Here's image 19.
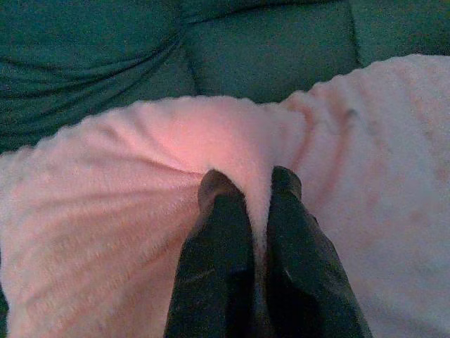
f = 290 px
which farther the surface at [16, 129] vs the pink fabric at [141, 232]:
The surface at [16, 129].
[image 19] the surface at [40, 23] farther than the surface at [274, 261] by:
16.0 in.
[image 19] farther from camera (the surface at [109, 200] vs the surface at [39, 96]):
The surface at [39, 96].
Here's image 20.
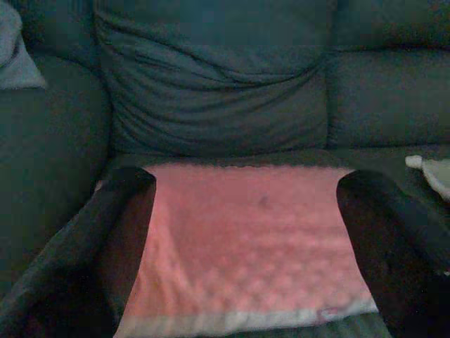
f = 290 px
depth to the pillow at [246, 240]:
11.5 in.
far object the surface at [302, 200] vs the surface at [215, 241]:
The surface at [302, 200].
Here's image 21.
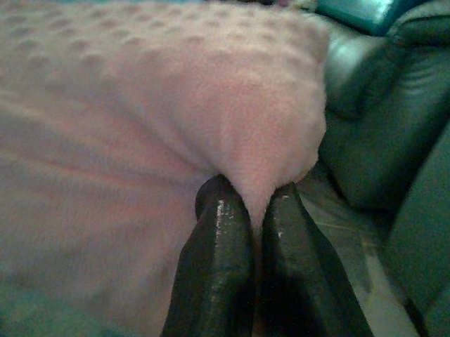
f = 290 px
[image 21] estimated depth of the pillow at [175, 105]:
3.6 in.
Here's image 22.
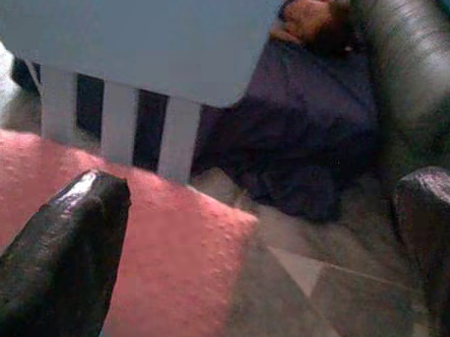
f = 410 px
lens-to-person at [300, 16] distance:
43.9 in.
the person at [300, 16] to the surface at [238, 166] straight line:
17.8 in.
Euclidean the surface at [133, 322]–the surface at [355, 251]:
26.9 in.
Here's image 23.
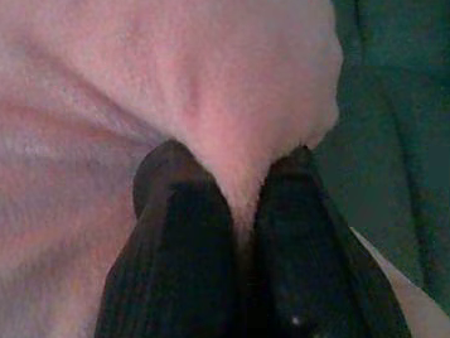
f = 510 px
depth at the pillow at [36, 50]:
3.9 in.
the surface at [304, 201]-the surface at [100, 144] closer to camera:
The surface at [304, 201].
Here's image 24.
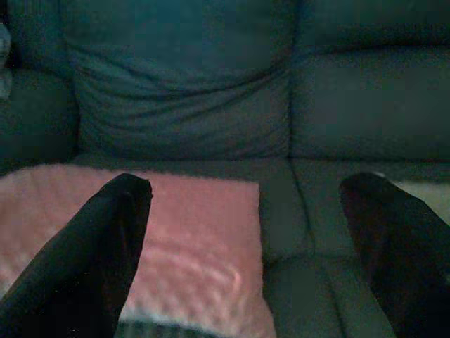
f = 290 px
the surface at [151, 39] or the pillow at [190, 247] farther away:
The surface at [151, 39].
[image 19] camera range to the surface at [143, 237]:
3.9 in.
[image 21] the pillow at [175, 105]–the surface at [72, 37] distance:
2.5 in.
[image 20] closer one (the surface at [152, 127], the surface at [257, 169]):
The surface at [257, 169].
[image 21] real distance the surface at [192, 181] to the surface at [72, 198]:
1.6 in.
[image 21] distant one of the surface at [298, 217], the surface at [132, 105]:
The surface at [132, 105].
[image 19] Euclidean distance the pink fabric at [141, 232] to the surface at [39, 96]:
20.9 in.
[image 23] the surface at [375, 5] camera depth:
17.1 in.
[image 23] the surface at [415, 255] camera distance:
11.2 in.
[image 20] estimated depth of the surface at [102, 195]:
3.0 in.
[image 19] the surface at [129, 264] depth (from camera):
3.6 in.
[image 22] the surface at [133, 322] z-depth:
17.3 in.
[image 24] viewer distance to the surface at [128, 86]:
23.4 in.
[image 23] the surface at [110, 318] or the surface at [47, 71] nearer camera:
The surface at [110, 318].
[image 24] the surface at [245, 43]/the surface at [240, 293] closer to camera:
The surface at [240, 293].
